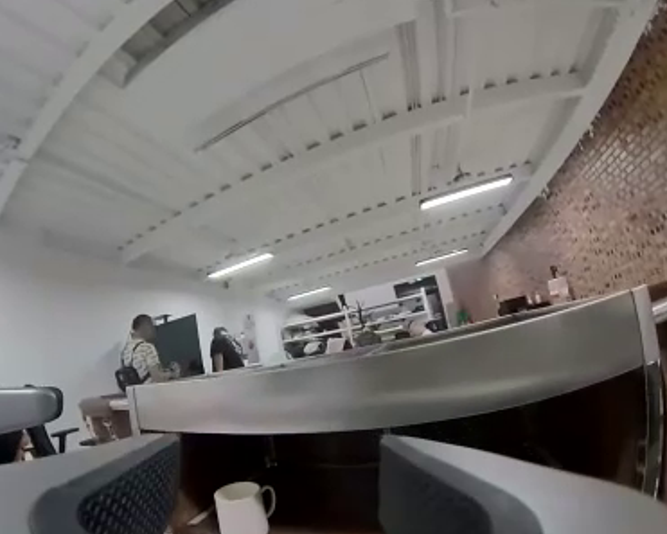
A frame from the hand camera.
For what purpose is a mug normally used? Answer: Drinking hot beverages
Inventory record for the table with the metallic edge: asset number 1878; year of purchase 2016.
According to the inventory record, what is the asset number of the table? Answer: The asset number of the table is 1878.
Say the depth of the surface at x=144, y=99. Answer: Maybe 1.24m.
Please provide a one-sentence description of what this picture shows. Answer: The picture shows a wide-angle view of an indoor workspace with a white ceiling, a brick wall, two people in the background, and a white mug between the gripper's fingers beneath a metallic-edged table.
I'm trying to figure out if the surface at x=383, y=178 or the surface at x=259, y=175 is closer to the camera. Which? Answer: The surface at x=259, y=175 is closest.
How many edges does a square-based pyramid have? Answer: Eight edges
What is the depth value of the white mug seen at x=243, y=509? Answer: The depth is 0.32m.
Compute the depth of the surface at x=346, y=106 in camera coordinates. Answer: Estimated at 2.21m.
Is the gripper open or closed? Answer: Open
